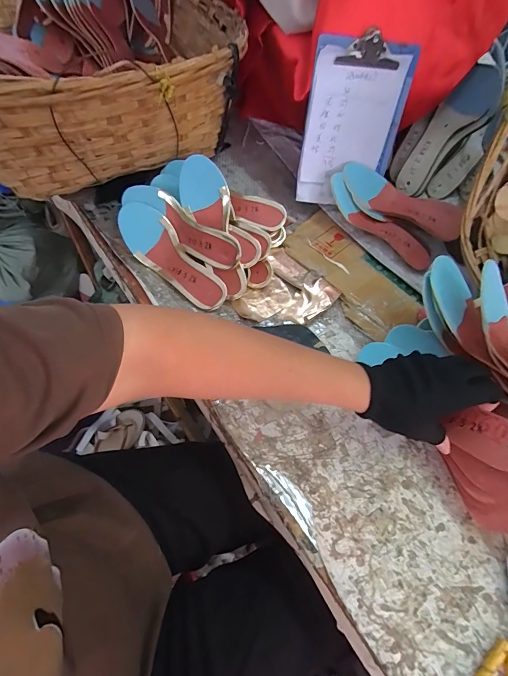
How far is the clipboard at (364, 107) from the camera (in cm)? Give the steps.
Edge pixels: (359, 37), (332, 204)
Actual size ~ 26.5 cm
Size in the image = sqrt((359 - 332)**2 + (204 - 37)**2) = 169 px
Focal length ~ 350 px
Distance from the camera = focal length * actual size / size in the image = 350 * 26.5 / 169 = 54.9 cm
